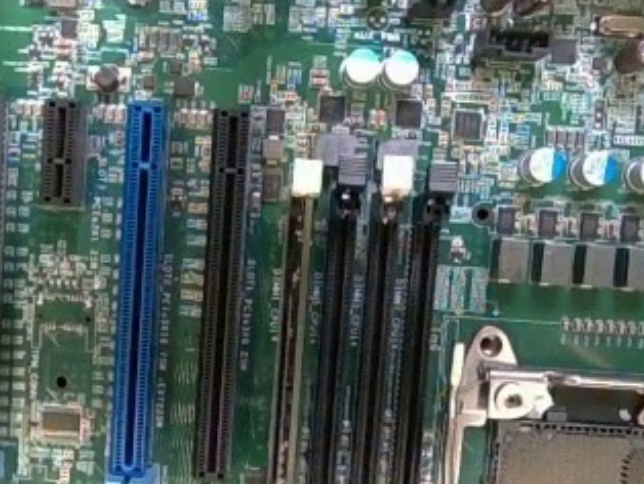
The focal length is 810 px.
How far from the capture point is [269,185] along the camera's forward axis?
0.200 metres

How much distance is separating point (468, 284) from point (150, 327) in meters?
0.079

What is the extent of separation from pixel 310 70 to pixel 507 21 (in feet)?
0.159

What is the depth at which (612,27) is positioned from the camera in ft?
0.676

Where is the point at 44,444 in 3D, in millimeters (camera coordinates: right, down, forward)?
(-70, 51, 195)

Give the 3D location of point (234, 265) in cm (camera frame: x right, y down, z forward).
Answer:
(-2.1, 0.6, 19.5)

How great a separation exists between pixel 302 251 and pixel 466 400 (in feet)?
0.181

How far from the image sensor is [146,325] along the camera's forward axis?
192mm

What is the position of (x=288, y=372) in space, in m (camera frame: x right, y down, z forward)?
(-0.009, 0.032, 0.199)

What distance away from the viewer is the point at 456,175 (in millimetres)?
186

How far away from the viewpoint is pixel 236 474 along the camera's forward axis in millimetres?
200

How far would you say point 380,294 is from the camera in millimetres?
200

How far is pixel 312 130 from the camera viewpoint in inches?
7.92

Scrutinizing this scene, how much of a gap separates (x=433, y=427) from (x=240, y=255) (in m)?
0.065

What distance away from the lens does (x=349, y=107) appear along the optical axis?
0.202 meters

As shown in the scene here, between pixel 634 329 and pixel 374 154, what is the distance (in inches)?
3.08

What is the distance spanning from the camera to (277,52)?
20.1cm

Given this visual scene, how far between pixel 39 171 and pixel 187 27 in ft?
0.164
